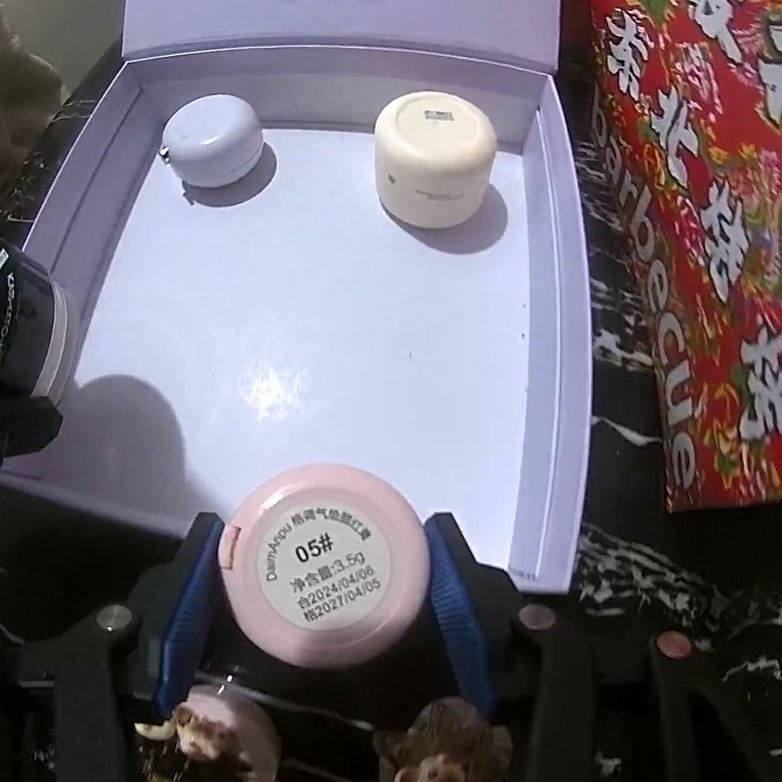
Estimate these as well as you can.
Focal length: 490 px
Determine the physical width of the round pale-pink compact near 325,554. Answer: 46 mm
For this image, determine the depth of the round pale-pink compact near 325,554. Answer: 103 mm
